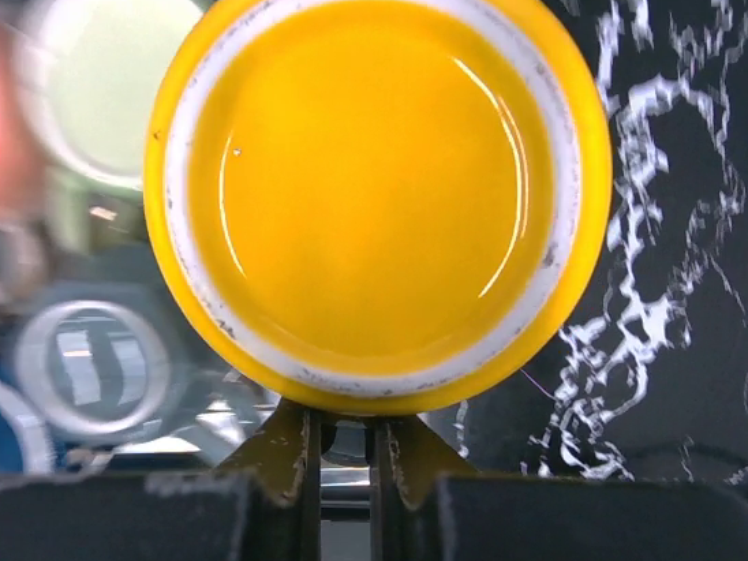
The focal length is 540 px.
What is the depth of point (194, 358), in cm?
18.3
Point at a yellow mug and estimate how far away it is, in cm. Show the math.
Position in the image: (371, 184)
Opposite edges: (144, 197), (609, 197)
Apparent size = 609 - 144 = 465 px
Physical size ≈ 7.6 cm
Distance = focal length × physical size / apparent size = 540 × 7.6 / 465 = 8.8 cm
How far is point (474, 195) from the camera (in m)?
0.088
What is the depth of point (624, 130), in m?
0.268
